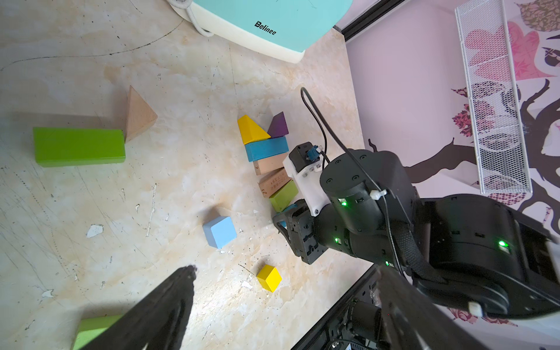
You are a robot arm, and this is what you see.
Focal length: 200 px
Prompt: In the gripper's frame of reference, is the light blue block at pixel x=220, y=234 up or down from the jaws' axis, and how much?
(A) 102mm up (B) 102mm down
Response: (B)

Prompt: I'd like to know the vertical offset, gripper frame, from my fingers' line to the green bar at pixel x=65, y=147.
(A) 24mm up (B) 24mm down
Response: (A)

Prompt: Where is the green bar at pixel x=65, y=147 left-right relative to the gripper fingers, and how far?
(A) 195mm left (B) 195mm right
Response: (A)

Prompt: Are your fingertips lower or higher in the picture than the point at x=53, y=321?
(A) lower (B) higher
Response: (B)

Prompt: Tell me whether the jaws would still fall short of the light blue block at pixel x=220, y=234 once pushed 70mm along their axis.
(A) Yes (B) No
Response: (A)

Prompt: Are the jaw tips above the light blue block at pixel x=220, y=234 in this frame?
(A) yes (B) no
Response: (B)

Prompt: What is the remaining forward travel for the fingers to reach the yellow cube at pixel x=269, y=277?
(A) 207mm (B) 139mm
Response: (B)

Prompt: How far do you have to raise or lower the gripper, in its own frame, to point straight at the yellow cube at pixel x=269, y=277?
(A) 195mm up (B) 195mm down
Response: (B)

